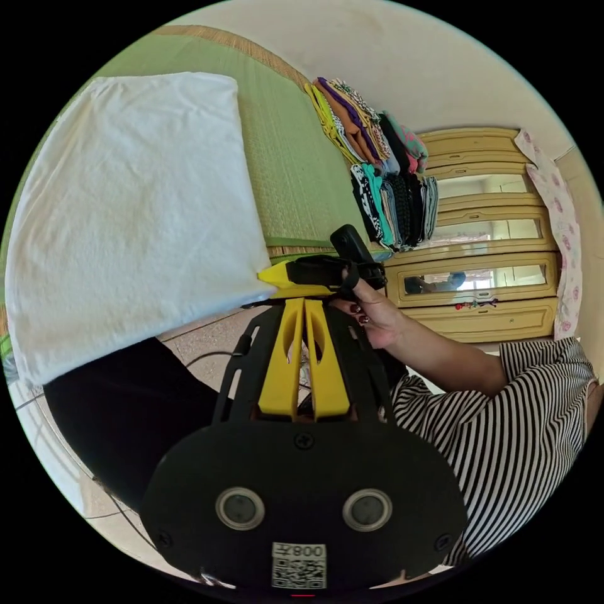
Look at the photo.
> closer one? the green woven mat seen at (296, 170) / the spot at pixel (207, 276)
the spot at pixel (207, 276)
> How far does the camera sit from the spot at pixel (214, 239)?
175 millimeters
> Report the depth value at the spot at pixel (337, 192).
514 millimeters
> Where along the depth axis is the spot at pixel (238, 321), counting from the camera?
931 millimeters
